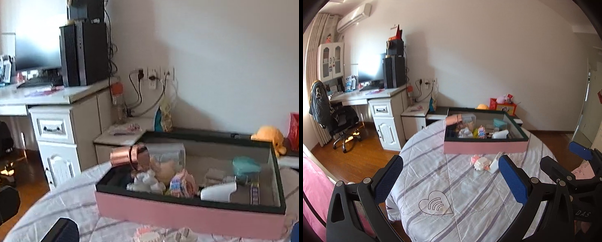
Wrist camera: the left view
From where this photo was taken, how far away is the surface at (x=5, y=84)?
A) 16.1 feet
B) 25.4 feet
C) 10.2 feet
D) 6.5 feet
D
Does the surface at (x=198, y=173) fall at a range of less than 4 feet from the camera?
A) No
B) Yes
B
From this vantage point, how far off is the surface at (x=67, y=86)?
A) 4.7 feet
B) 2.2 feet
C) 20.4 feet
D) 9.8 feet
A
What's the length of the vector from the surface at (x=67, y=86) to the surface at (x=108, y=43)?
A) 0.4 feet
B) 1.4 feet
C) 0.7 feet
B
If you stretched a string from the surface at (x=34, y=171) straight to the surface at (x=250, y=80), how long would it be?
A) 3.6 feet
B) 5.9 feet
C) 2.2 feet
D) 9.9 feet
B
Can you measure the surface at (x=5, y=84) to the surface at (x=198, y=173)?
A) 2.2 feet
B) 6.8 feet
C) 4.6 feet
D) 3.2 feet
B
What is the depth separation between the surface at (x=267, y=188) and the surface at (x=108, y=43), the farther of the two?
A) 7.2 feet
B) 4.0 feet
B
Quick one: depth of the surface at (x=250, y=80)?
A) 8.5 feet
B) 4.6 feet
B
